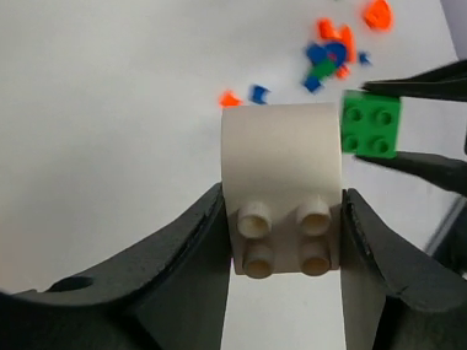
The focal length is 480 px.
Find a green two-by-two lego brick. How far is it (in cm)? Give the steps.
Location: (371, 117)
Edge pixels: (366, 155), (372, 95)
Apparent span = sqrt((372 - 366)^2 + (155 - 95)^2) = 60 px
Real span ≈ 3.4 cm
Distance from the camera = focal length * real span / apparent span = 480 * 3.4 / 60 = 27.2 cm
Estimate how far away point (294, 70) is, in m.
0.541
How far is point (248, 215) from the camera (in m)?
0.129
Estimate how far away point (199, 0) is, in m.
0.453
